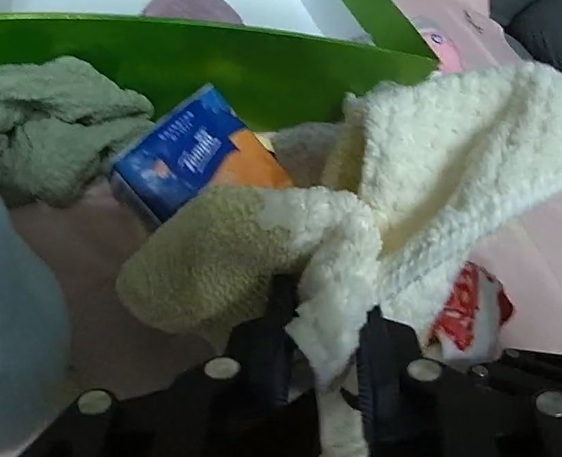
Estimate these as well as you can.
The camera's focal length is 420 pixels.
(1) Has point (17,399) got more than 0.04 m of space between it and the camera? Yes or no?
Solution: Yes
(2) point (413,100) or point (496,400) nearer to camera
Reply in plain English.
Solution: It looks like point (496,400) is nearer.
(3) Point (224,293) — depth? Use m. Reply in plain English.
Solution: About 0.120 m from the camera.
